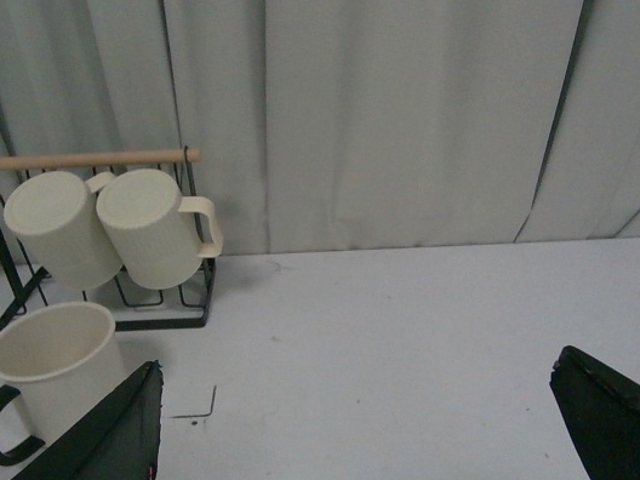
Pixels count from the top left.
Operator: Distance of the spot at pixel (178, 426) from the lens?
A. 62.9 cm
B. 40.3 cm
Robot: B
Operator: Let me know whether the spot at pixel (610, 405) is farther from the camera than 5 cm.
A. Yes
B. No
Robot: A
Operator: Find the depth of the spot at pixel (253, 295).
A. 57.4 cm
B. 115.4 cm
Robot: A
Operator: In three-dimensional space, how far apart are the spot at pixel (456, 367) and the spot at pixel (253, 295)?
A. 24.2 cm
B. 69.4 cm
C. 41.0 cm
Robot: A
